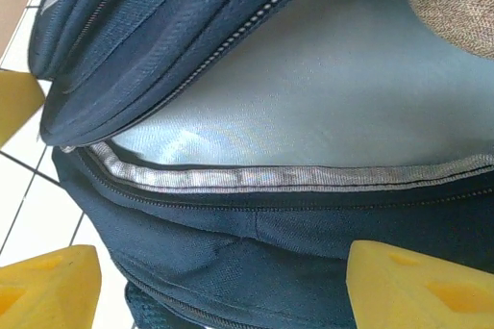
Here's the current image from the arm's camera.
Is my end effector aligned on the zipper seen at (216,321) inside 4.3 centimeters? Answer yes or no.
No
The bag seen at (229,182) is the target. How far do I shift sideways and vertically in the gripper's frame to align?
Right: 0.1 inches, down: 0.8 inches
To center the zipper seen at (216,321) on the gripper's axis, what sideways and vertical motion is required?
Left: 0.1 inches, down: 2.4 inches
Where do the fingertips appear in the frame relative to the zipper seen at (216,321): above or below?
Above
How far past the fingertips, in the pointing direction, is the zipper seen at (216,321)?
1.1 inches
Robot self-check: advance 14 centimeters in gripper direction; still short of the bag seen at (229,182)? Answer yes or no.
No
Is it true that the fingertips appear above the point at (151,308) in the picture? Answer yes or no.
Yes
